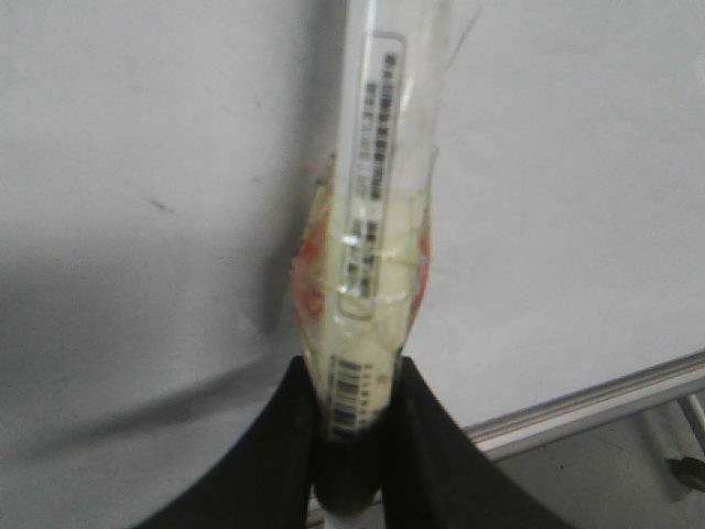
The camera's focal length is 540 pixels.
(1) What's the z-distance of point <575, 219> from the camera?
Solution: That's 0.14 meters.
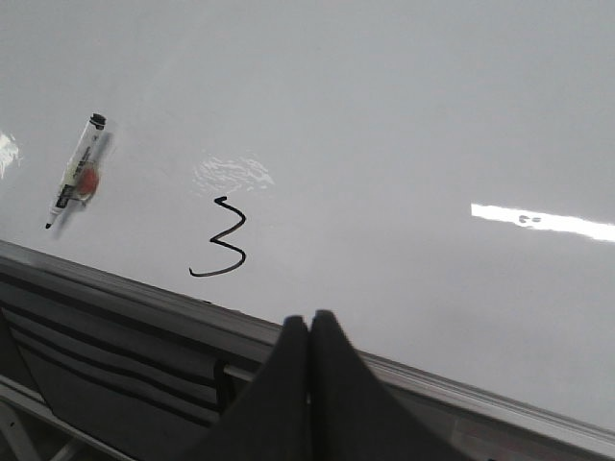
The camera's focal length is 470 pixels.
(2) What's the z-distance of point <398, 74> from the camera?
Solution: That's 0.37 meters.
